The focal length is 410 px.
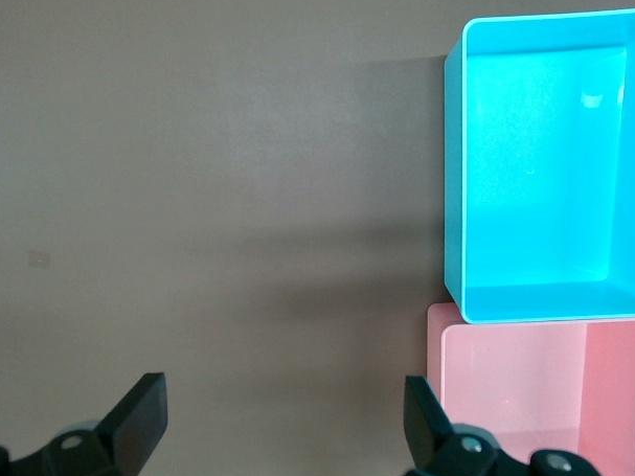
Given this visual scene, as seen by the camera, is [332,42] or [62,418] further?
[62,418]

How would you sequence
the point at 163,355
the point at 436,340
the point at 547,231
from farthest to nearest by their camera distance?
the point at 163,355 > the point at 547,231 > the point at 436,340

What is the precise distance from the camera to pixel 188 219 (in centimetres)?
53.8

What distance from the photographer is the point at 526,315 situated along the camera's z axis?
458 millimetres

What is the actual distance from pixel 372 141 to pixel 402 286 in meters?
0.196

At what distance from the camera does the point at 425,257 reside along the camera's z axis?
541 mm

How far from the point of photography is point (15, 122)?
0.521 metres

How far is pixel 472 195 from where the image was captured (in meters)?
0.526

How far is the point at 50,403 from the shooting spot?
1.931 feet

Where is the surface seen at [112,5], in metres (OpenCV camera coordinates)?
(-0.253, -0.287, 0.494)

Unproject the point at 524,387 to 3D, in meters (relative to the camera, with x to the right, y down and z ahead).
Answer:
(0.293, 0.212, 0.568)

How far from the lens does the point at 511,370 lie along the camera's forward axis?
1.852ft

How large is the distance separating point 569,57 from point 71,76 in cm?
62.3

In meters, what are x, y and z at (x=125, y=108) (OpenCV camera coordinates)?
(-0.247, -0.166, 0.515)

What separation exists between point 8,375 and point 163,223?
1.084 ft

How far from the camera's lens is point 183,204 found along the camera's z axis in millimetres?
535

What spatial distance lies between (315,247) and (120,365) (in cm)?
32.9

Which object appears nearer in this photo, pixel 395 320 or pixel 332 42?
pixel 332 42

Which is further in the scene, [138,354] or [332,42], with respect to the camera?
[138,354]

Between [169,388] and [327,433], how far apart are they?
0.238 metres

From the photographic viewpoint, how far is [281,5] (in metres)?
0.492

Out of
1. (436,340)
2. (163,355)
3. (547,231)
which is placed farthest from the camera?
(163,355)

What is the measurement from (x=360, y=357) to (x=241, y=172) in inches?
11.87
